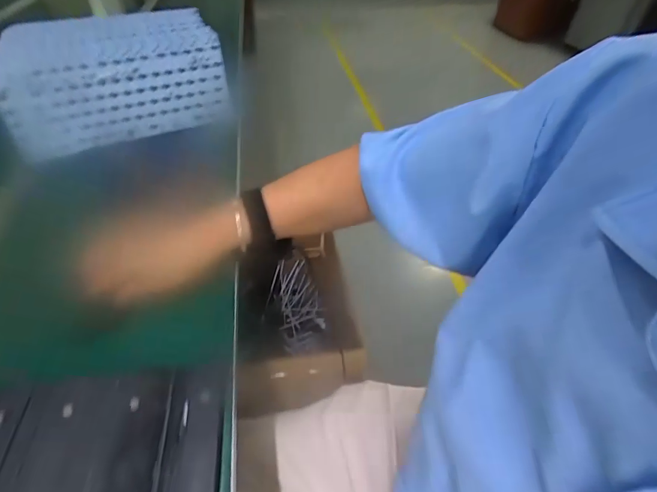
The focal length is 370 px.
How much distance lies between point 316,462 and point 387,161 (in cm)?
39.4

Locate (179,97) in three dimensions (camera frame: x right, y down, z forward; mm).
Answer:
(-239, -238, 573)

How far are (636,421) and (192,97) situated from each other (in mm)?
629

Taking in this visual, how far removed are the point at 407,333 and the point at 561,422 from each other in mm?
379

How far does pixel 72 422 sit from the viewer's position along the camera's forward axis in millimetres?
295

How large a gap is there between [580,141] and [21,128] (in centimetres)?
64.7

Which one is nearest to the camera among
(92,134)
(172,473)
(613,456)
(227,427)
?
(613,456)

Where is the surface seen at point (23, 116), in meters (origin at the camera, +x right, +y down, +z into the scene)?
(-0.420, -0.179, 0.483)

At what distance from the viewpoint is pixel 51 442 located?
0.937ft

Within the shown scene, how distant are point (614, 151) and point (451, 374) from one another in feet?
0.594

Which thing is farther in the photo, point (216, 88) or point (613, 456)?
point (216, 88)

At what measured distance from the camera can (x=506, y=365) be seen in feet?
0.773

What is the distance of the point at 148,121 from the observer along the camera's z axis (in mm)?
567

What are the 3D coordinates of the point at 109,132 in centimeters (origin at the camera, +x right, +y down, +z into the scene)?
(-33.5, -17.5, 54.6)

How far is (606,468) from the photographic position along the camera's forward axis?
17.4 centimetres

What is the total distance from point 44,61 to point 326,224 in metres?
0.456

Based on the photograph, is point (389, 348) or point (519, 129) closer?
point (519, 129)

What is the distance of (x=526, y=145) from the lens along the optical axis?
23.6cm

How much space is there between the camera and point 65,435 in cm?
28.9

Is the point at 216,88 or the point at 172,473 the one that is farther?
the point at 216,88

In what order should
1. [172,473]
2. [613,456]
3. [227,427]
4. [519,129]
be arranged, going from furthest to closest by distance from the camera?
[227,427] > [172,473] > [519,129] > [613,456]

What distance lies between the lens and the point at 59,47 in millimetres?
501

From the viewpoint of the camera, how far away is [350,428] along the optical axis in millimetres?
504
